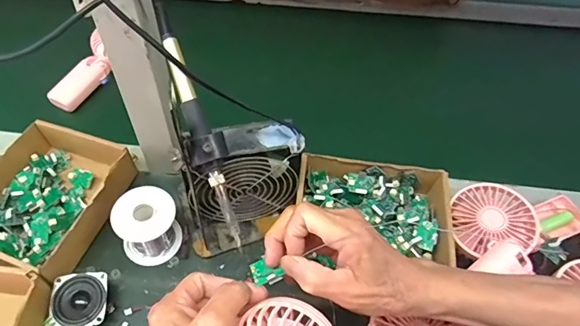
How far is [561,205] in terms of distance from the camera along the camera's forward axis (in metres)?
0.507

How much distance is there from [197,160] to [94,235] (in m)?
0.196

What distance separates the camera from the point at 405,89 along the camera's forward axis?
0.866m

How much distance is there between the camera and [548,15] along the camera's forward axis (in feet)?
2.388

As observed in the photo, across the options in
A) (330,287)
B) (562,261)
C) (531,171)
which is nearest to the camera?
(330,287)

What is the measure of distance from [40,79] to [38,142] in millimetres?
284

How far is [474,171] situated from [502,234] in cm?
48.5

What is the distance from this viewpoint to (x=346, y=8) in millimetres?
744

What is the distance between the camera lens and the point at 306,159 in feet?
1.607

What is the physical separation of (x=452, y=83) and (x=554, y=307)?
576 mm

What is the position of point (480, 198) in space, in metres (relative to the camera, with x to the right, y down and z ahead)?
(0.205, 0.038, 0.472)

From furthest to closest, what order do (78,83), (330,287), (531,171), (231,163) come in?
(531,171) > (78,83) > (231,163) > (330,287)

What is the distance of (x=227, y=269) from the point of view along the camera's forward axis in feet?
1.517

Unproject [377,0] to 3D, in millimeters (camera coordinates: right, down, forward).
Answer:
(150, -285, 740)

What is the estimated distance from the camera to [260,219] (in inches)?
19.22

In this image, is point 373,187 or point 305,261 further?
point 373,187

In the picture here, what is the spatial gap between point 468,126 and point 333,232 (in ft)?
2.151

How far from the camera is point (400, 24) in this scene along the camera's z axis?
776 millimetres

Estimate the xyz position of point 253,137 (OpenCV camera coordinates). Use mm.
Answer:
(-38, -25, 417)

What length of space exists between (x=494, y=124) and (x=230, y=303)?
72.5 cm

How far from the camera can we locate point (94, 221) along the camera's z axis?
1.462ft

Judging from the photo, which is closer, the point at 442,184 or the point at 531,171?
the point at 442,184

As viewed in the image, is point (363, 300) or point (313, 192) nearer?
point (363, 300)
